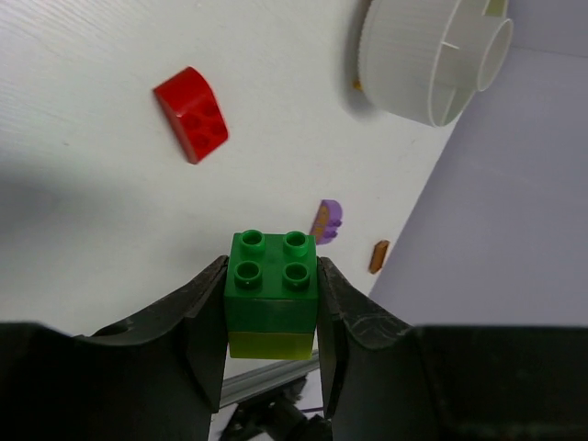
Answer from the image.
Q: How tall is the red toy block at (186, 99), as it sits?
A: 19 mm
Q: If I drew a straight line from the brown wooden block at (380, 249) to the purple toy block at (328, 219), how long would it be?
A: 259 mm
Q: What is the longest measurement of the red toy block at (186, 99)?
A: 56 mm
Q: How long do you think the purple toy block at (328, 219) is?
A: 60 mm
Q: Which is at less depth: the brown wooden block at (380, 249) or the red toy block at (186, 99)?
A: The red toy block
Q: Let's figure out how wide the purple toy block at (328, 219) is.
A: 31 mm
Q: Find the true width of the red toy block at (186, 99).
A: 34 mm
